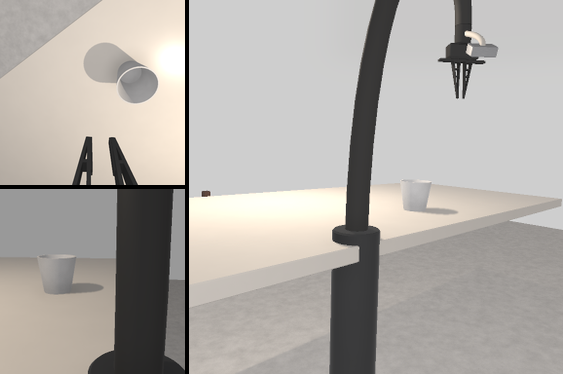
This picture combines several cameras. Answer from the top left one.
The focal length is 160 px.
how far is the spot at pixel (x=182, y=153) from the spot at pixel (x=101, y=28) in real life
19.0in

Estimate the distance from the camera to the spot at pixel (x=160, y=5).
13.8in

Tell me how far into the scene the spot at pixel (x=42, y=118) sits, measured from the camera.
19.4in

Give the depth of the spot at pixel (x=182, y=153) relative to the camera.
21.9in

